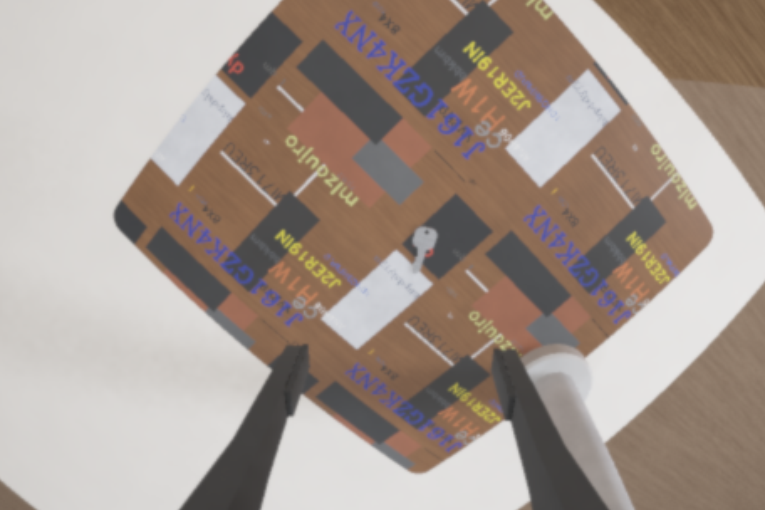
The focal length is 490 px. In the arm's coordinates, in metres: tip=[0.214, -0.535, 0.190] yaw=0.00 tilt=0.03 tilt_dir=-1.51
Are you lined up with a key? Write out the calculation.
Key: pixel (423, 245)
Spot straight below the gripper: (403, 184)
Gap right in the image ≈ 0.018 m
Gap up in the image ≈ -0.054 m
Image right, in the arm's axes = (cos(yaw), sin(yaw)) = (cos(0.00), sin(0.00)) = (1.000, 0.000)
Image up, in the arm's axes = (-sin(yaw), cos(yaw)) = (0.000, 1.000)
Move = gap right × image right + gap up × image up = 0.018 × (1.000, 0.000) + (-0.054) × (0.000, 1.000) = (0.018, -0.054) m
New position = tip + move = (0.214, -0.535) + (0.018, -0.054) = (0.232, -0.589) m
Length of the move = √(0.018² + (-0.054)²) = 0.057 m
Lined up (within 0.02 m)? 0.057 ≥ 0.02, so no
